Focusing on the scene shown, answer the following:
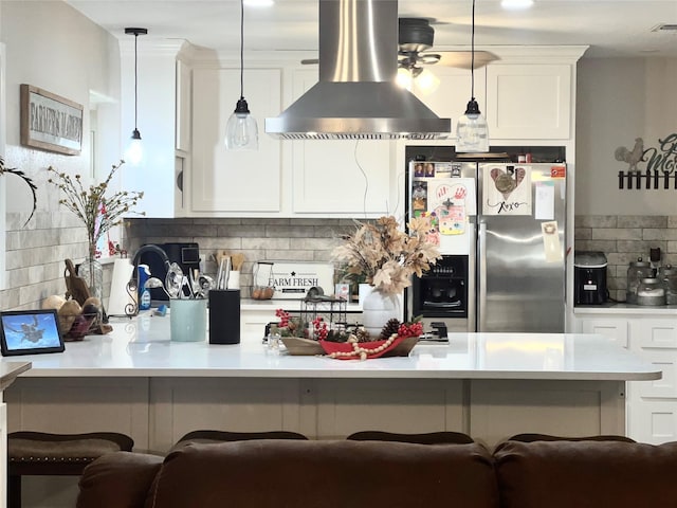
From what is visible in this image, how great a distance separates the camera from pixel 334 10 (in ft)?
13.3

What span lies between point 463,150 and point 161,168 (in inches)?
83.3

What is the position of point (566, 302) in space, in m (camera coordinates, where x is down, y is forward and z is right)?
(0.28, 5.52, 1.34)

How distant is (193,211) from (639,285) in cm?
277

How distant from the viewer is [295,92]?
5746mm

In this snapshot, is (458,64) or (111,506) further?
(458,64)

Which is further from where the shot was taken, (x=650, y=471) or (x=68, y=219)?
(x=68, y=219)

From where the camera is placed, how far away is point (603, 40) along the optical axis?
17.7 ft

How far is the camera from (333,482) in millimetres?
2008

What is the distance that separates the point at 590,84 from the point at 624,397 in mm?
3213

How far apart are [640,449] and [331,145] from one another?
385 cm

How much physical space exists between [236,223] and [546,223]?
2016 millimetres

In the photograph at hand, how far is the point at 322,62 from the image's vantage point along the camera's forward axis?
160 inches

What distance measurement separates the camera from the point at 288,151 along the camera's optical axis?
5.77 metres

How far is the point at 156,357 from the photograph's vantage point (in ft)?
11.2

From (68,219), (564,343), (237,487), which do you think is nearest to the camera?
(237,487)

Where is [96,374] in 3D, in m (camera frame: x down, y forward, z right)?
(0.41, 3.18, -0.82)

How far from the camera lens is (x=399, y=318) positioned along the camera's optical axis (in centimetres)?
360

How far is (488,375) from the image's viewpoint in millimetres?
3164

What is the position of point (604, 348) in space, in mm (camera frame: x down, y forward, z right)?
(373, 3705, 1049)

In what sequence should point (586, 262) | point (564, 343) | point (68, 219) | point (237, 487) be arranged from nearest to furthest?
point (237, 487) < point (564, 343) < point (68, 219) < point (586, 262)

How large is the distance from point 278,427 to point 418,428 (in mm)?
499
